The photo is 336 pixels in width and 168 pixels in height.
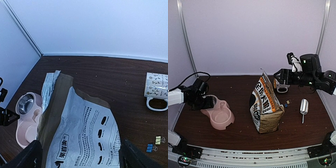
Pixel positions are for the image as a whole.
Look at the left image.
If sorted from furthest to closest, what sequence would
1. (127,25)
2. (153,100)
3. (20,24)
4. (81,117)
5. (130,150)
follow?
(20,24), (127,25), (153,100), (81,117), (130,150)

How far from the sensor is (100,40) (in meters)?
0.58

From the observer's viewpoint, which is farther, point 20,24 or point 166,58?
point 20,24

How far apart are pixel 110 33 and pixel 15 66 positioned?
25.44 inches

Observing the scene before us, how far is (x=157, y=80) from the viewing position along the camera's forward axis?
13.19 inches

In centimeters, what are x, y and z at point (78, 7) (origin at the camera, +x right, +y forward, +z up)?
(-1.9, 46.0, 34.7)

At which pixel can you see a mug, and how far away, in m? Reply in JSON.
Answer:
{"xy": [160, 87], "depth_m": 0.326}

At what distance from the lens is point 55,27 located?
0.61 m

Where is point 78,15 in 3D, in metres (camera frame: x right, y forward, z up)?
(-0.025, 0.503, 0.325)

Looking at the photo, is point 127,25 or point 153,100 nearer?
point 153,100

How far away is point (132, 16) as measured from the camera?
0.40 m

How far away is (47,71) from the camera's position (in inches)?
27.74

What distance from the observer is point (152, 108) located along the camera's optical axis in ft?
1.17

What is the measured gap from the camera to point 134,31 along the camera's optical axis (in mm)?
453

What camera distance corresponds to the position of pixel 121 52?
1.897 feet

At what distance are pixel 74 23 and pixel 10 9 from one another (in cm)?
47.7

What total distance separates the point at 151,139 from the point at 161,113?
0.326 feet
